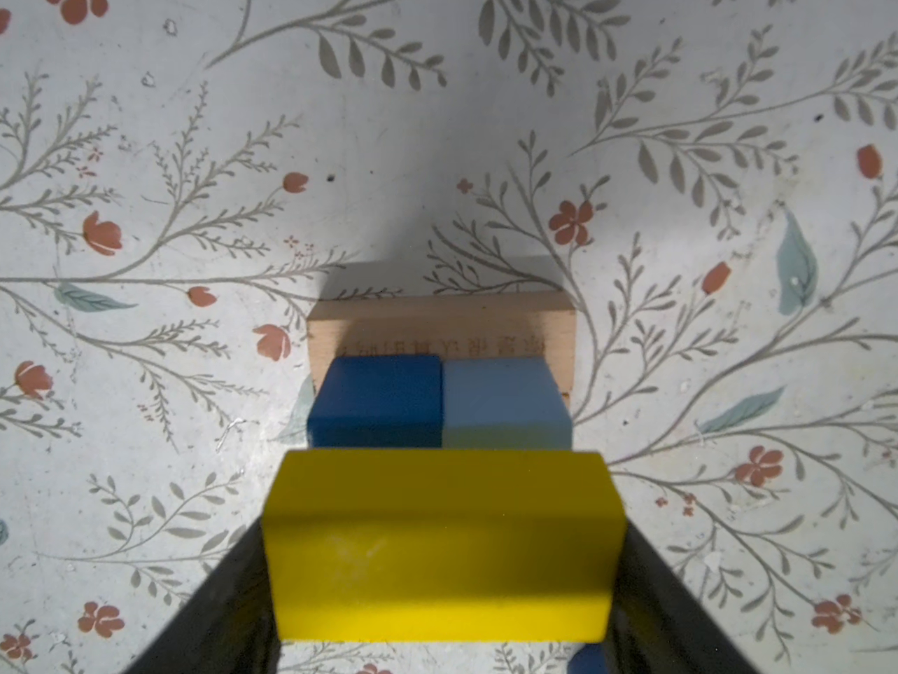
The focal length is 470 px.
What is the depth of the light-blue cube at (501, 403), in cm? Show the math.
Actual size ≈ 2.8 cm
Opposite edges: (443, 403), (563, 403)
Size in pixels = 563 − 443 = 120 px
Depth = focal length × actual size ÷ size in pixels = 470 × 2.8 ÷ 120 = 11.0 cm
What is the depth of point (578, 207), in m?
0.136
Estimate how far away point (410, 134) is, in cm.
13.0
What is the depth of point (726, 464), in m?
0.161
